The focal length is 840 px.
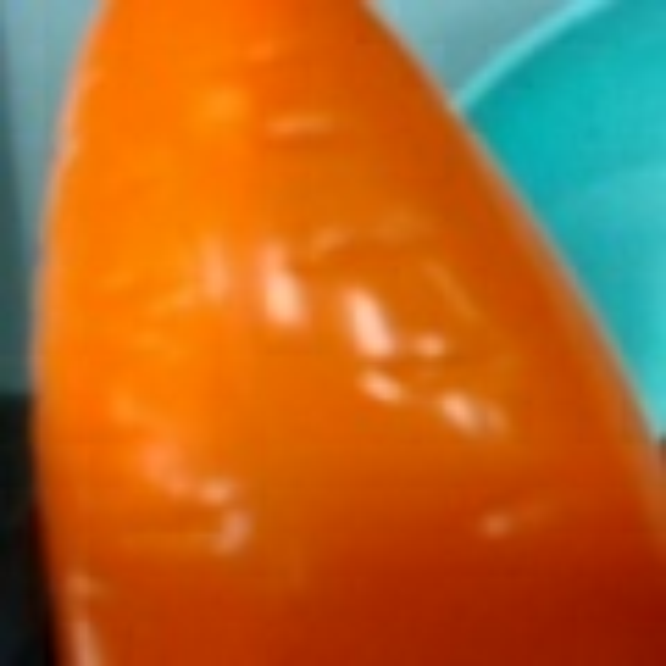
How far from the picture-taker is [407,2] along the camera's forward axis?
0.240 m

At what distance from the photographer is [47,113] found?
0.233 metres

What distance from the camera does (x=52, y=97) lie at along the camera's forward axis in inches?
9.18

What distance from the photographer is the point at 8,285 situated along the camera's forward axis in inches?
9.04

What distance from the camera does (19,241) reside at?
231 millimetres

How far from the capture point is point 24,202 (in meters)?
0.232

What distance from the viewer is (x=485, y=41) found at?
0.245 meters

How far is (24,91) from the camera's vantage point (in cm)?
23.2
